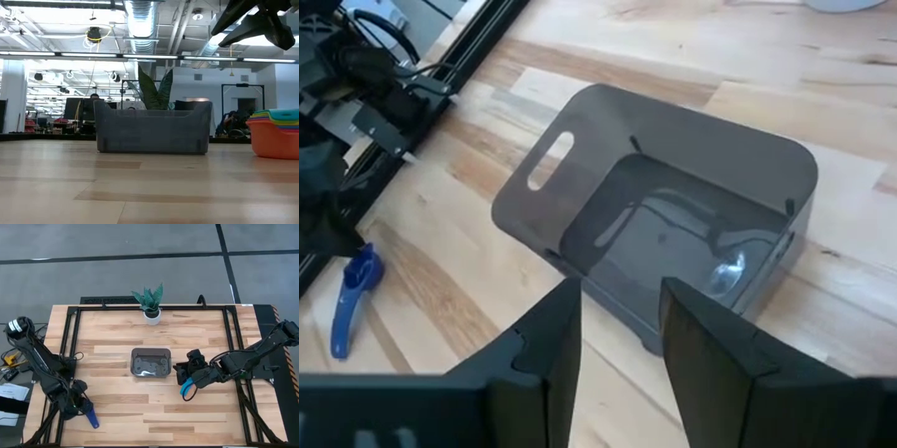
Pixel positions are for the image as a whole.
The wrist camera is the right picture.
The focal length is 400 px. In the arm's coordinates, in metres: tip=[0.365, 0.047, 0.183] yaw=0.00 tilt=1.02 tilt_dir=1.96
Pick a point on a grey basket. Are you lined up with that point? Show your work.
Grey basket: at (660, 224)
Going straight down, the gripper lands at: (764, 392)
Error right in the picture ≈ -0.052 m
Error up in the picture ≈ 0.134 m
Picture right, in the arm's axes = (cos(yaw), sin(yaw)) = (cos(0.00), sin(0.00)) = (1.000, 0.000)
Picture up, in the arm's axes = (-sin(yaw), cos(yaw)) = (0.000, 1.000)
Move = error right × picture right + error up × picture up = -0.052 × (1.000, 0.000) + 0.134 × (0.000, 1.000) = (-0.052, 0.134) m
New position = tip + move = (0.365, 0.047) + (-0.052, 0.134) = (0.313, 0.181) m
Length of the move = √((-0.052)² + 0.134²) = 0.144 m
Lined up (within 0.02 m)? 0.144 ≥ 0.02, so no
